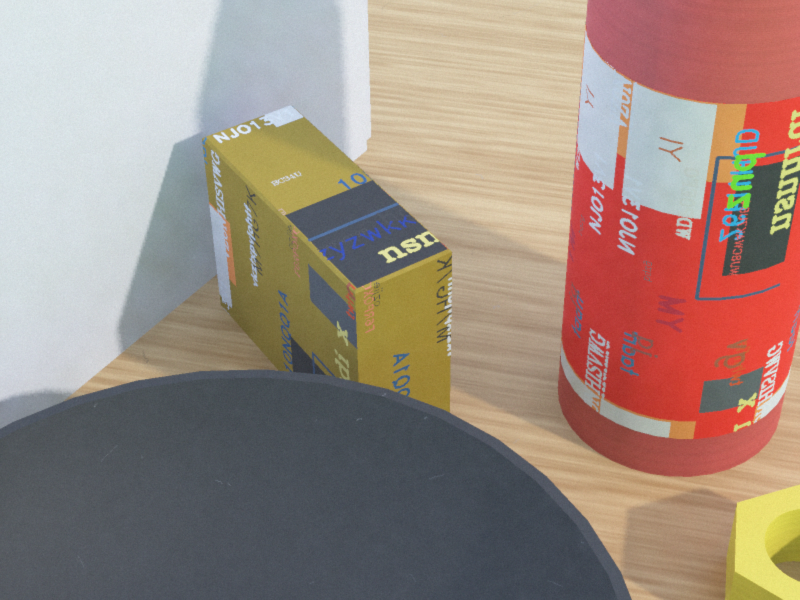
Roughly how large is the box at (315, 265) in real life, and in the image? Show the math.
Physical span ≈ 9.4 cm
Edges: (205, 164), (449, 388)
Apparent span = √((449 - 205)² + (388 - 164)²) = 331 px
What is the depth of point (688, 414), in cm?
41.3
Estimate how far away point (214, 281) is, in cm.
49.3
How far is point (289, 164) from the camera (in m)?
0.432
